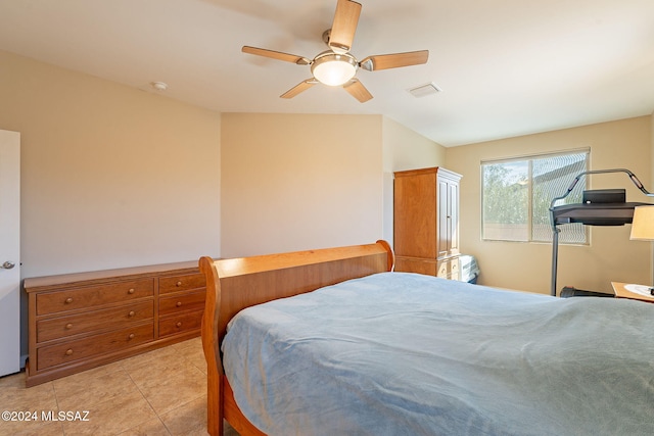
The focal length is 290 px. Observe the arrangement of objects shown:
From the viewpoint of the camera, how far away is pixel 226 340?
4.93 feet

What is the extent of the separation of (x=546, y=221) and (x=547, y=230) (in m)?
0.15

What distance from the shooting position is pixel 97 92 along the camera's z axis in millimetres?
2826

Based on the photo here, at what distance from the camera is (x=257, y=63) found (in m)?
2.54

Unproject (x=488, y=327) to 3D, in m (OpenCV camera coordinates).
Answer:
(0.76, 0.51, 1.34)

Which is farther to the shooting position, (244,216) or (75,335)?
(244,216)

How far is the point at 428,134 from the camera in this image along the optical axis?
476cm

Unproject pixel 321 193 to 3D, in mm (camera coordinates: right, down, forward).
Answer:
(-75, -327, 3814)

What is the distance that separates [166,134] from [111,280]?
1.71 metres

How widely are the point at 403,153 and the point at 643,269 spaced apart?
3.52m

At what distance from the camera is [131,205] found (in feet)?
9.96

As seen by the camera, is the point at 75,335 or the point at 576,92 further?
the point at 576,92

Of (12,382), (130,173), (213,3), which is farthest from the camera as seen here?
(130,173)

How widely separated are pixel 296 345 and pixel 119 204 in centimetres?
276

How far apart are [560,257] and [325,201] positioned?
376 cm

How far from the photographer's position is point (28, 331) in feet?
7.54

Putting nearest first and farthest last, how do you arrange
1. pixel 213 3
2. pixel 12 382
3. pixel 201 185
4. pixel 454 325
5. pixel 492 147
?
pixel 454 325
pixel 213 3
pixel 12 382
pixel 201 185
pixel 492 147

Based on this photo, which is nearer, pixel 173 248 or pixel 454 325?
pixel 454 325

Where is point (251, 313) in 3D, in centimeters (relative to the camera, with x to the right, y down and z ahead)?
(-39, 50, 149)

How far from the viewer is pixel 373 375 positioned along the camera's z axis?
3.12 feet

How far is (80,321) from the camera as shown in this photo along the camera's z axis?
2361mm

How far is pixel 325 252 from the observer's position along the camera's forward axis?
2340 millimetres

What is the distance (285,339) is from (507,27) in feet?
8.36
